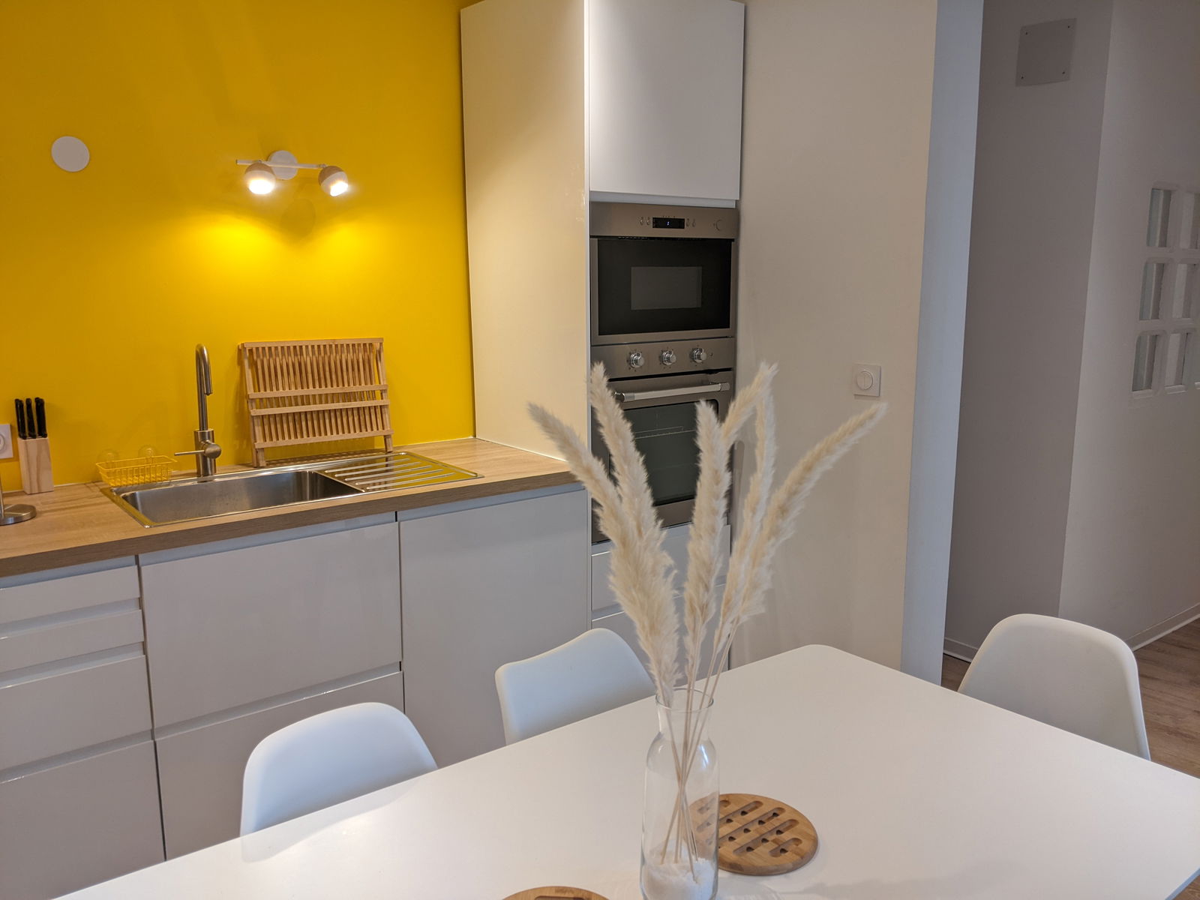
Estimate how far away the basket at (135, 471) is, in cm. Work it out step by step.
Opposite edges: (98, 471), (175, 462)
Actual span ~ 21.1 cm
Apparent span = sqrt((175 - 98)**2 + (471 - 462)**2) = 78 px
Focal length ~ 940 px
Depth = focal length * actual span / apparent span = 940 * 21.1 / 78 = 254.3 cm
